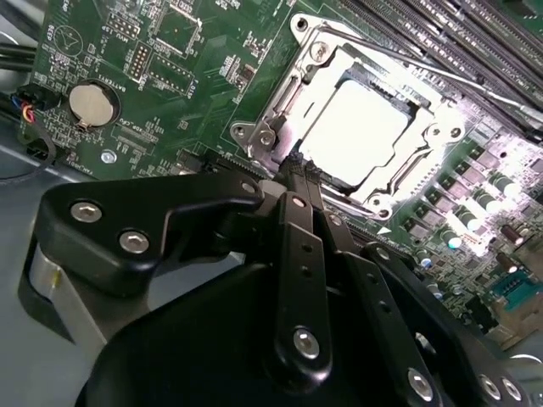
Range to the cpu cover at (276, 114)? Answer: Looks like 0.16 m.
How far away from the viewer does the surface at (500, 49) sit? Answer: 0.15 m, roughly.
How do the surface at (262, 239) and the surface at (478, 333) compare, which is closer to the camera? Answer: I'd say the surface at (262, 239).
